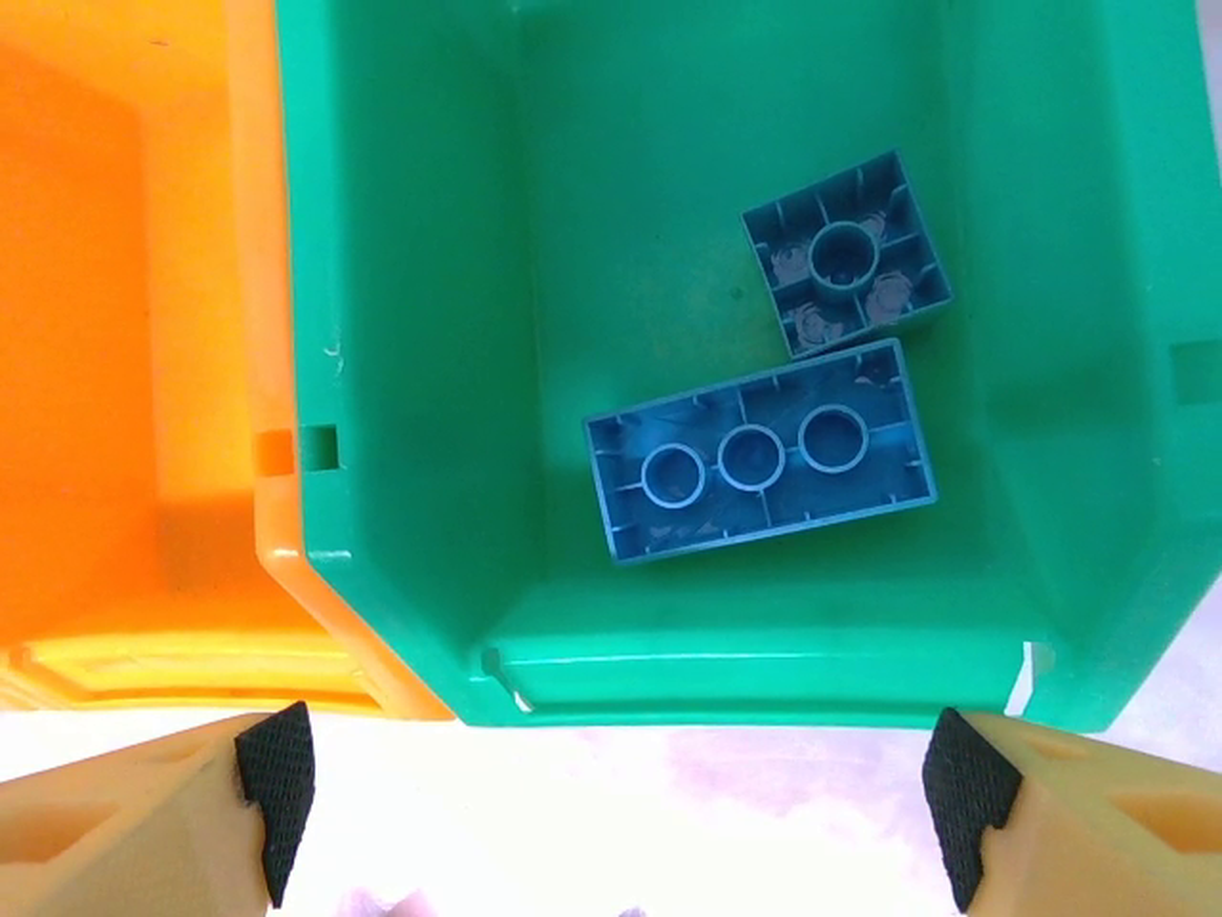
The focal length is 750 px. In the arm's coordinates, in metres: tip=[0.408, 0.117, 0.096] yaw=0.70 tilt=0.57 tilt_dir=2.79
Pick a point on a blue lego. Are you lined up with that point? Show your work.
Blue lego: at (808, 444)
Going straight down, the gripper lands at: (684, 676)
Offset right in the picture ≈ 0.021 m
Offset up in the picture ≈ 0.042 m
Picture right, in the arm's axes = (cos(yaw), sin(yaw)) = (cos(0.70), sin(0.70)) = (0.765, 0.644)
Picture up, in the arm's axes = (-sin(yaw), cos(yaw)) = (-0.644, 0.765)
Move = offset right × picture right + offset up × picture up = 0.021 × (0.765, 0.644) + 0.042 × (-0.644, 0.765) = (-0.011, 0.046) m
Target = tip + move = (0.408, 0.117) + (-0.011, 0.046) = (0.397, 0.163) m
Distance to move = √((-0.011)² + 0.046²) = 0.047 m
Lined up (within 0.02 m)? 0.047 ≥ 0.02, so no
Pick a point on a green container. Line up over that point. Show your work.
Green container: at (524, 176)
Going straight down, the gripper lands at: (684, 676)
Offset right in the picture ≈ -0.046 m
Offset up in the picture ≈ 0.110 m
Picture right, in the arm's axes = (cos(yaw), sin(yaw)) = (cos(0.70), sin(0.70)) = (0.765, 0.644)
Picture up, in the arm's axes = (-sin(yaw), cos(yaw)) = (-0.644, 0.765)
Move = offset right × picture right + offset up × picture up = -0.046 × (0.765, 0.644) + 0.110 × (-0.644, 0.765) = (-0.106, 0.055) m
Target = tip + move = (0.408, 0.117) + (-0.106, 0.055) = (0.302, 0.172) m
Distance to move = √((-0.106)² + 0.055²) = 0.119 m
Already lined up (within 0.02 m)? 0.119 ≥ 0.02, so no
